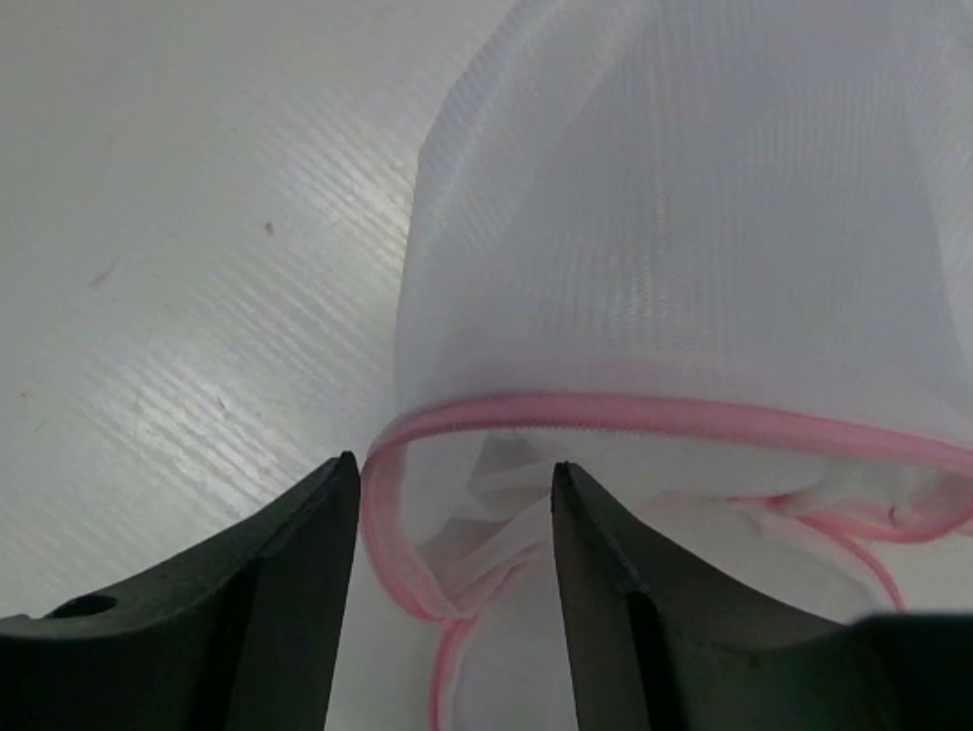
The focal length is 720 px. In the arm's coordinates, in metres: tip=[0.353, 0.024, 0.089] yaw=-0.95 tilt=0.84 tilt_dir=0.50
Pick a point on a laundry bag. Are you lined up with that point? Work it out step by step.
Laundry bag: pixel (737, 206)
Spot straight below the gripper: (436, 435)
Offset right in the image ≈ 0.092 m
Offset up in the image ≈ 0.071 m
Image right, in the arm's axes = (cos(yaw), sin(yaw)) = (cos(-0.95), sin(-0.95)) = (0.582, -0.813)
Image up, in the arm's axes = (-sin(yaw), cos(yaw)) = (0.813, 0.582)
Move = offset right × image right + offset up × image up = 0.092 × (0.582, -0.813) + 0.071 × (0.813, 0.582) = (0.111, -0.033) m
Goal = tip + move = (0.353, 0.024) + (0.111, -0.033) = (0.464, -0.009) m
Distance to move = √(0.111² + (-0.033)²) = 0.116 m
Lined up (within 0.02 m)? 0.116 ≥ 0.02, so no
